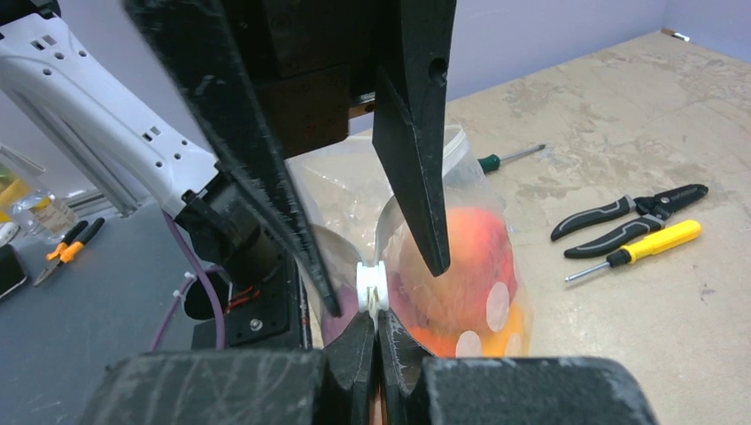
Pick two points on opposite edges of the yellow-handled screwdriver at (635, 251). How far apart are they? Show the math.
Actual span ≈ 14.4 cm
Endpoints: (564, 280), (700, 225)
Span in the image = √((700 - 564)² + (280 - 225)²) = 147 px
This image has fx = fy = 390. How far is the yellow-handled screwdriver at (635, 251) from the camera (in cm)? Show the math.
Distance from the camera = focal length × actual span / span in the image = 390 × 14.4 / 147 = 38.2 cm
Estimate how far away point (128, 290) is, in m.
0.529
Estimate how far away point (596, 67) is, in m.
0.659
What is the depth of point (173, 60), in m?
0.095
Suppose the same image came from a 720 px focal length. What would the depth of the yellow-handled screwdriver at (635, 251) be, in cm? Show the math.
Distance from the camera = focal length × actual span / span in the image = 720 × 14.4 / 147 = 70.5 cm
